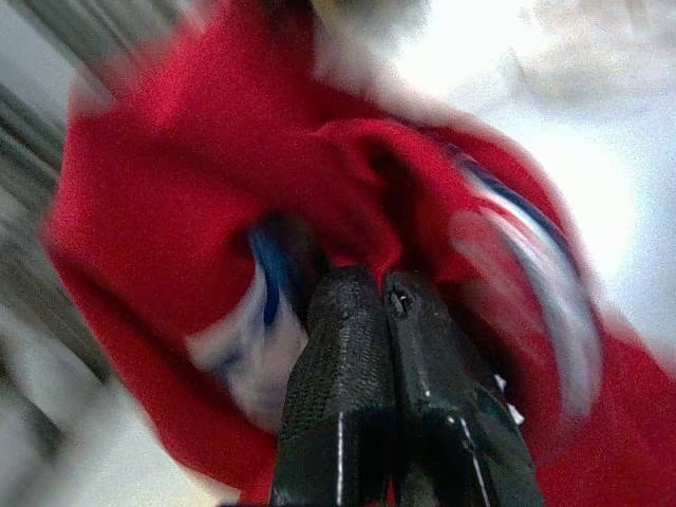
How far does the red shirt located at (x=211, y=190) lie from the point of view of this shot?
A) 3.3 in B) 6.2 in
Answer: A)
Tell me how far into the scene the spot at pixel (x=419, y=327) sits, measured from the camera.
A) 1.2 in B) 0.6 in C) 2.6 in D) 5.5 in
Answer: C)
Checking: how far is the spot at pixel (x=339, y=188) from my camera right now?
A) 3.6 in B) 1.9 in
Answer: A)
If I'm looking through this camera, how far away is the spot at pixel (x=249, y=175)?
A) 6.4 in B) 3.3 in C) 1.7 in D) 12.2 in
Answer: B)
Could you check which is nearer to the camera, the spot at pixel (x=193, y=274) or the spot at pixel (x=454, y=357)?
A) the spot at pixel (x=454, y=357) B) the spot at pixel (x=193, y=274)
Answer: A)
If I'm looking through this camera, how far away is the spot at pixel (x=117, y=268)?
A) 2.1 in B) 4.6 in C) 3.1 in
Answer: C)
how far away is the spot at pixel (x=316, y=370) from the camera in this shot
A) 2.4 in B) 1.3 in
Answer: A)
